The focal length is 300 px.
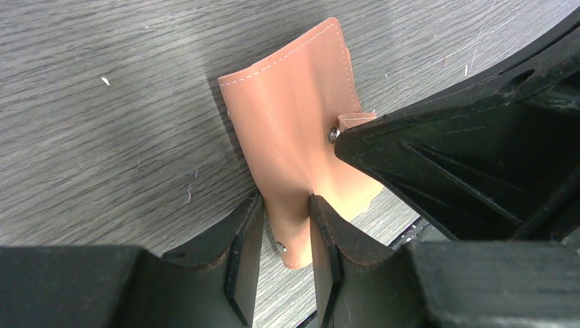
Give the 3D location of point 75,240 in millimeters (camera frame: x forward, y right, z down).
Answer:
(111, -81, 29)

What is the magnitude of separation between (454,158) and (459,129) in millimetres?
13

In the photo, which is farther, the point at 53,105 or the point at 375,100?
the point at 375,100

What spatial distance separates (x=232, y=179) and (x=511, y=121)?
11.0cm

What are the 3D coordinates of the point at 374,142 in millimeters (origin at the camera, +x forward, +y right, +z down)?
(128, 37, -10)

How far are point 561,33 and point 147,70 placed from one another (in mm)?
136

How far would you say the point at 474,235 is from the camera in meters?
0.110

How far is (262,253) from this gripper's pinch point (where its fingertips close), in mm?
34

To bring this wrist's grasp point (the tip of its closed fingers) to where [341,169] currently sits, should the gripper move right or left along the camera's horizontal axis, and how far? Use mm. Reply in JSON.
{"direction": "right", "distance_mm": 32}

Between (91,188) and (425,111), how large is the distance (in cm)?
12.7

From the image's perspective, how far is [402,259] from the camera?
0.035 meters

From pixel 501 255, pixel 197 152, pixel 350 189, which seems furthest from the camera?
pixel 350 189

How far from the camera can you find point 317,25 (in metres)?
0.137

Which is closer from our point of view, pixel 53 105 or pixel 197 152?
pixel 53 105

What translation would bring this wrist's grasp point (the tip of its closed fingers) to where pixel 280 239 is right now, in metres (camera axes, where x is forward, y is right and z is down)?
(0.004, -0.002, 0.020)

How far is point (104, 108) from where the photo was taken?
107 mm

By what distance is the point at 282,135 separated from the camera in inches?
5.23

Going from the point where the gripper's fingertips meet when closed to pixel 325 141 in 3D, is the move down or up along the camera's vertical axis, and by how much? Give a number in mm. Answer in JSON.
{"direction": "up", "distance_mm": 31}

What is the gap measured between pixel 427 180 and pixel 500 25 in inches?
8.90

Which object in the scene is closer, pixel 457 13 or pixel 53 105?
pixel 53 105

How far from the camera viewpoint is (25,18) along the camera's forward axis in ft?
0.298

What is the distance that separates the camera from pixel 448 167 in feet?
0.359

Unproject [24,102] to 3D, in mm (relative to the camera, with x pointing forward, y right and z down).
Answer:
(95, -86, -20)

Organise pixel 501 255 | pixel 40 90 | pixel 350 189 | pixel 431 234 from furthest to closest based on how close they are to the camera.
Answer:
pixel 431 234 > pixel 350 189 > pixel 40 90 > pixel 501 255

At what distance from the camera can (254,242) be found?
0.109 m

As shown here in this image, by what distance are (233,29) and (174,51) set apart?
0.091 ft

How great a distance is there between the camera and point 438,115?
101 mm
